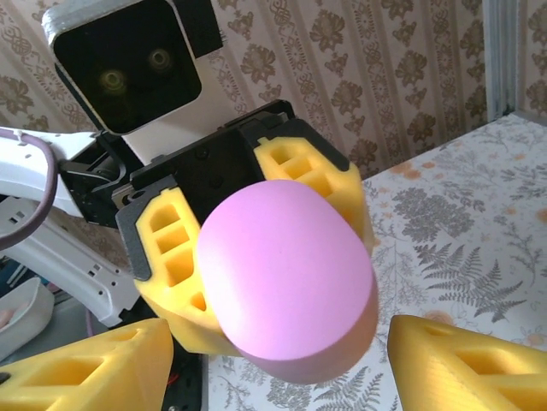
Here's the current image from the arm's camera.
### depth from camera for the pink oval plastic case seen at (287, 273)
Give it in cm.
7.5 centimeters

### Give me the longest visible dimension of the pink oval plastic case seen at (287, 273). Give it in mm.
56 millimeters

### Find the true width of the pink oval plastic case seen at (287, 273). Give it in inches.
1.5 inches

